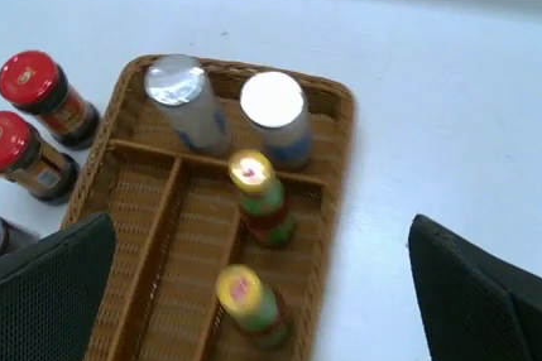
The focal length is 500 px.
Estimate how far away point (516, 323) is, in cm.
8.2
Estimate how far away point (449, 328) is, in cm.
11.4
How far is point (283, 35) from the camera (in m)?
0.670
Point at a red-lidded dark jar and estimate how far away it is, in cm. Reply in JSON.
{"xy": [4, 144], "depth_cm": 49.4}
